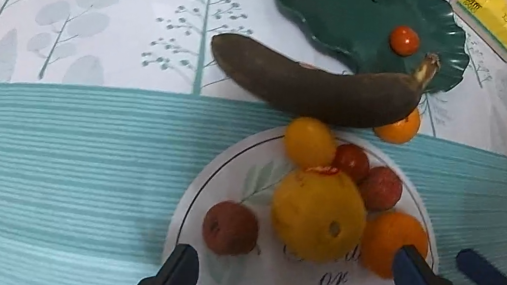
If the overripe dark banana were dragged vertically to the bottom of the photo, would the bottom-left quarter contain it? Answer: No
If the camera had to face the overripe dark banana squarely, which way would it rotate, left or right? Answer: Right
If you crop this photo from the top edge downward, is the overripe dark banana the last of the two to be cut away, compared with the yellow fruit located at column 317, row 209? Answer: No
